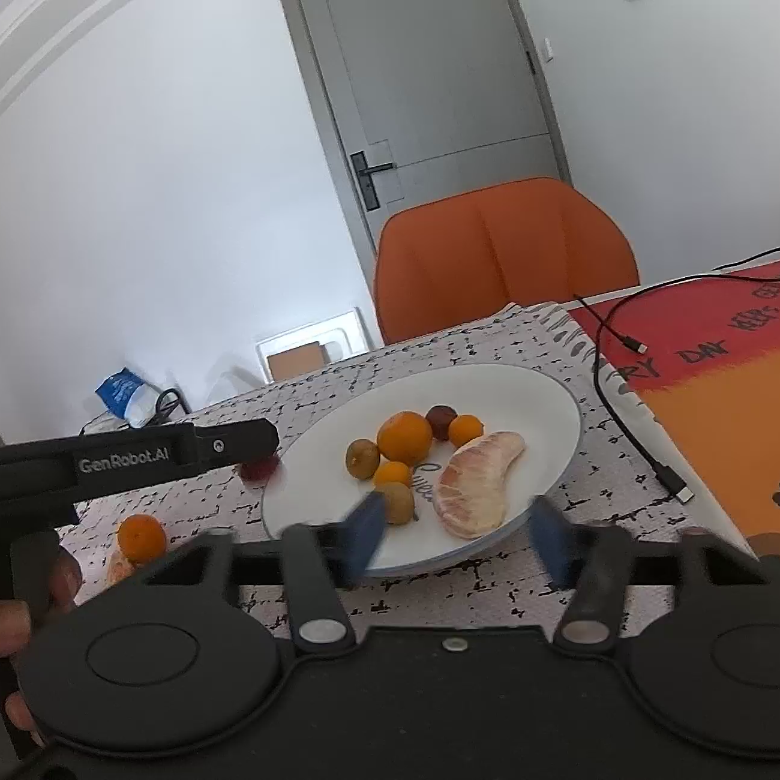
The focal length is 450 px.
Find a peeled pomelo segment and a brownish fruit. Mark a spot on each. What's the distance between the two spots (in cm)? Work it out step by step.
Peeled pomelo segment: at (471, 488), depth ≈ 25.2 cm
Brownish fruit: at (360, 453), depth ≈ 30.7 cm
Offset in the image plane ≈ 7.6 cm
Depth offset = 30.7 − 25.2 = 5.5 cm
Distance = √(offset in the image plane² + depth offset²) = √(7.6² + 5.5²) = 9.4 cm
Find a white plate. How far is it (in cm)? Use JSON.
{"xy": [314, 488], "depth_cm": 29.7}
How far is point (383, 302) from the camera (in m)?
0.73
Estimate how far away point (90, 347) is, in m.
1.66
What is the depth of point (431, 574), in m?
0.23
